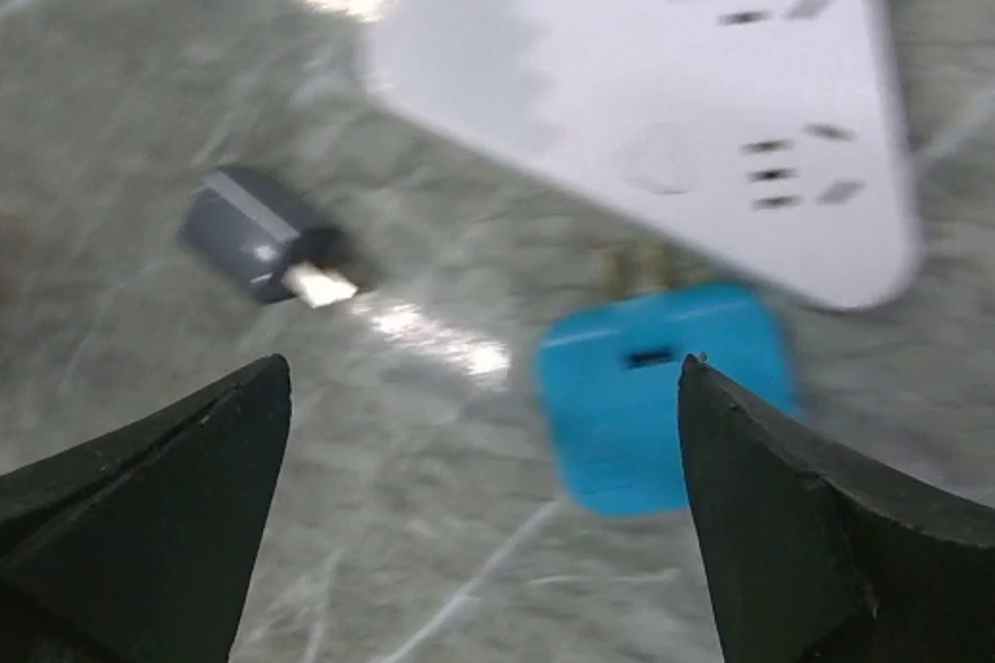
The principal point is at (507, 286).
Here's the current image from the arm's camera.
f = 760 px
> Roughly where is the small grey adapter relative to the camera, in cm? Use x right, y down, z forward for the axes and give x, y, z.
-7.0, -1.6, 21.1
> so where's the white power strip relative to the camera? x, y, z please, in cm, axes x right, y down, z forward.
4.0, -5.8, 16.7
